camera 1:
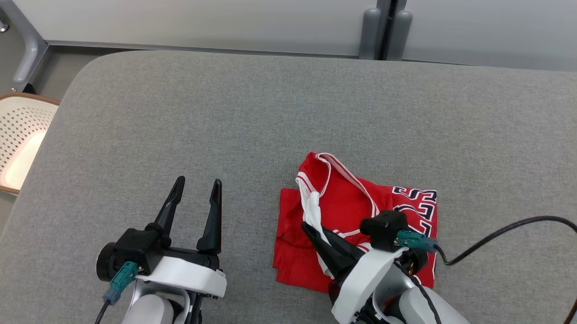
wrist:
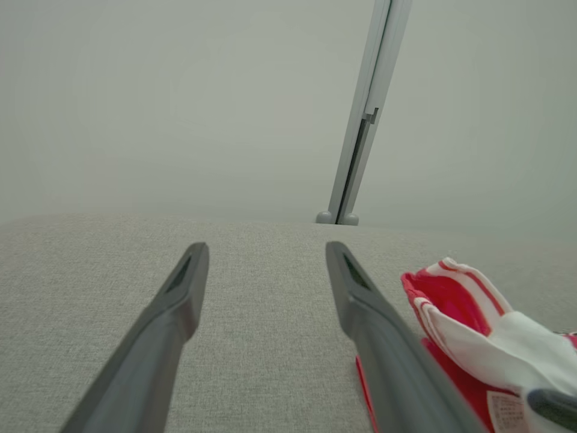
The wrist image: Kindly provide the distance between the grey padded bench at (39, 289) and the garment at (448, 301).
Straight line: 13.7 inches.
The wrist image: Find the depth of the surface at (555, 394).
It's 4.9 inches away.
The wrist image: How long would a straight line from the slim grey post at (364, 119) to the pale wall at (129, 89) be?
The distance is about 20.8 inches.
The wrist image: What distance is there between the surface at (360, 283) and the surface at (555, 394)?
Approximately 4.7 inches.
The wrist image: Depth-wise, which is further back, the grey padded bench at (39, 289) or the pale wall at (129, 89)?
The pale wall, I'd say.
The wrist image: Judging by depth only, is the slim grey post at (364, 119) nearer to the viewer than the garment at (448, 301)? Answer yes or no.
No
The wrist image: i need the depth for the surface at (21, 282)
The surface at (21, 282) sits about 10.0 inches away.
